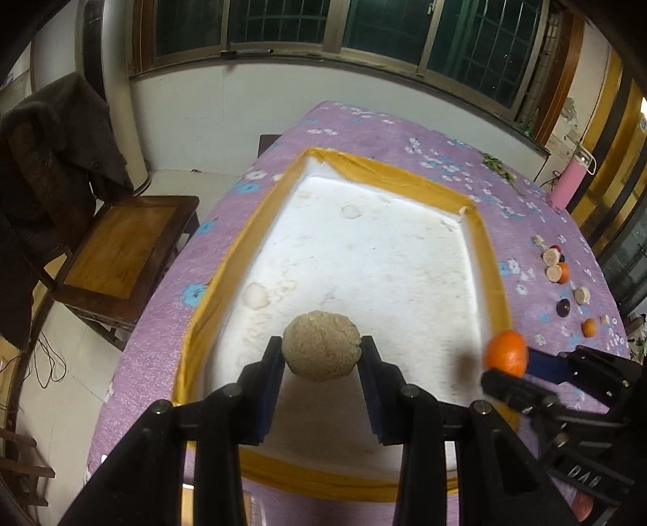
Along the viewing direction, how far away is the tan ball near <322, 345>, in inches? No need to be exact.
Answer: Its depth is about 4 in.
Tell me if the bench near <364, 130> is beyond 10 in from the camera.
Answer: yes
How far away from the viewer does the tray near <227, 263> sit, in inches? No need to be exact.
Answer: Depth: 6 in.
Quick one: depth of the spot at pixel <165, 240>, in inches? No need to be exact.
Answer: Approximately 22 in.
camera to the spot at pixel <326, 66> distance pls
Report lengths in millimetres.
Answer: Roughly 896 mm from the viewpoint.
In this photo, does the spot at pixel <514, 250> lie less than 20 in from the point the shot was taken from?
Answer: yes
